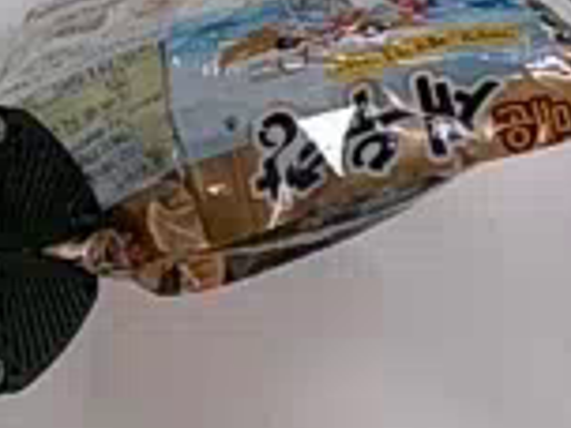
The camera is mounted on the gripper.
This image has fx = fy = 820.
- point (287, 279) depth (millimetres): 340
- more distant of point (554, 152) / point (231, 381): point (554, 152)
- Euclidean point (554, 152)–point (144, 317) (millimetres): 311
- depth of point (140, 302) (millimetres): 300
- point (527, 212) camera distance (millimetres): 455
